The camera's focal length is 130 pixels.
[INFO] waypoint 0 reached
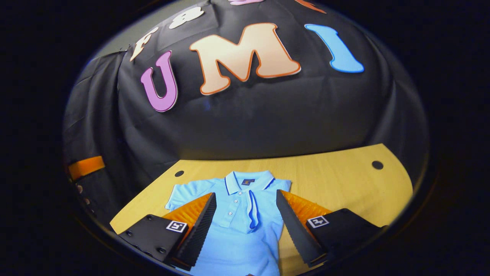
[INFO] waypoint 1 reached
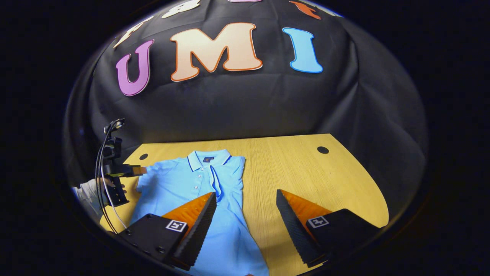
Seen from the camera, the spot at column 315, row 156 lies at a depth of 422 millimetres.
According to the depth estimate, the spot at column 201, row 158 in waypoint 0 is 598 millimetres from the camera.
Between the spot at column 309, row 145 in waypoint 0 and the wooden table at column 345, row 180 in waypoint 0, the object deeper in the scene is the spot at column 309, row 145 in waypoint 0.
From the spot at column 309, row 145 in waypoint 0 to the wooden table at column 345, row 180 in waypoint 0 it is 212 millimetres.
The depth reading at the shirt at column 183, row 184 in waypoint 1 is 338 millimetres.
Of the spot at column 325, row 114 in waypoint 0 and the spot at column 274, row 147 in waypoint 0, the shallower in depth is the spot at column 325, row 114 in waypoint 0.
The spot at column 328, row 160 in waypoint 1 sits 392 millimetres from the camera.
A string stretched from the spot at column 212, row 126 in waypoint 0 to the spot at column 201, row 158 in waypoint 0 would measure 226 millimetres.
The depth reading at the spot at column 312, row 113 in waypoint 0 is 362 millimetres.
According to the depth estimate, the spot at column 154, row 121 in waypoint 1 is 464 millimetres from the camera.
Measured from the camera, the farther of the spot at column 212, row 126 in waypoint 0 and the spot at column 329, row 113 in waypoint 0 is the spot at column 212, row 126 in waypoint 0.
